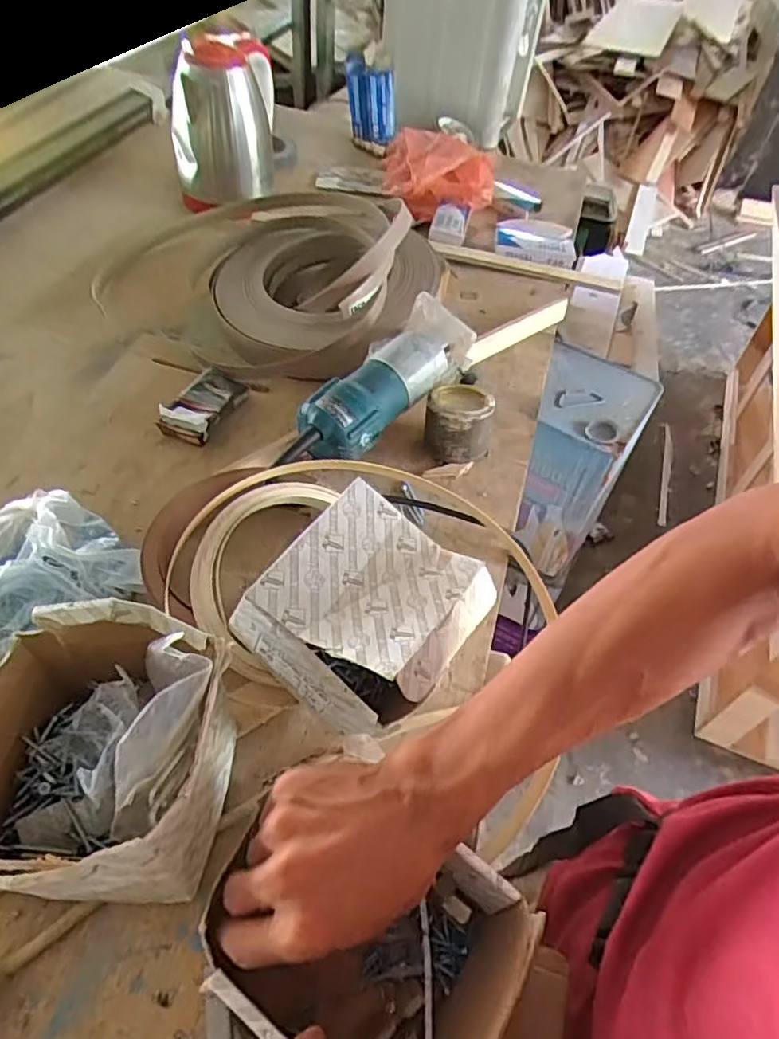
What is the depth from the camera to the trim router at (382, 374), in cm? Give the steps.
Edge pixels: (274, 465), (444, 307)
Actual size parallel to the image plane ≈ 24.4 cm
Apparent size = √((444 − 274)² + (465 − 307)²) = 232 px
Focal length ≈ 620 px
Depth = focal length × actual size / apparent size = 620 × 24.4 / 232 = 65.2 cm
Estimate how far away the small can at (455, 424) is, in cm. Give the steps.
Edge pixels: (459, 383), (459, 464)
Actual size parallel to the image plane ≈ 9.0 cm
Apparent size = 464 − 383 = 81 px
Depth = focal length × actual size / apparent size = 620 × 9.0 / 81 = 68.9 cm
